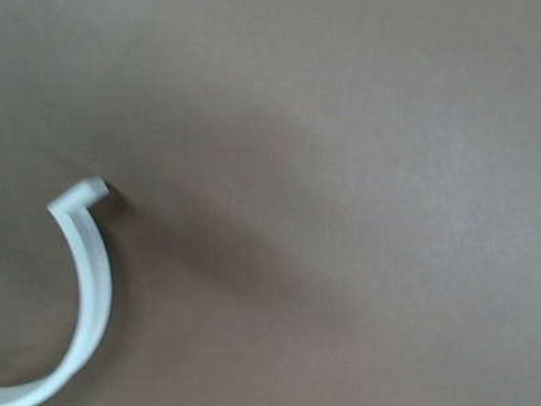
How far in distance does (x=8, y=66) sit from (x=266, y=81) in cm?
14.0

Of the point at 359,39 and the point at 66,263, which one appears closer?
the point at 359,39

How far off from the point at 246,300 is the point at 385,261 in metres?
0.082

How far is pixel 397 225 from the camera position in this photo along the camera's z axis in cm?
28.2

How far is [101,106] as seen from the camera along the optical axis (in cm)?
28.3

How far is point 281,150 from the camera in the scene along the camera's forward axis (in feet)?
0.921

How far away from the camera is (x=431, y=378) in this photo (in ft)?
0.952

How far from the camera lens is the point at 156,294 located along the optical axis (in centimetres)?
29.3

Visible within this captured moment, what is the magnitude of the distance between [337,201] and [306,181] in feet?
0.067

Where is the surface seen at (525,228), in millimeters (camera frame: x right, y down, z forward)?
(139, 14, 278)

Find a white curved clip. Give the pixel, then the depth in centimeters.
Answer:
(89, 307), 27.7 centimeters

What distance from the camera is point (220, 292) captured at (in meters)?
0.291

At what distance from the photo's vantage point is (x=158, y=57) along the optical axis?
0.279 m

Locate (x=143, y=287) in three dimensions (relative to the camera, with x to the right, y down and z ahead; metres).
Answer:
(-0.074, 0.049, 0.294)

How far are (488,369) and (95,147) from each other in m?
0.256

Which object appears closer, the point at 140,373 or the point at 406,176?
the point at 406,176

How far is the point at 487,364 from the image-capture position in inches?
11.31
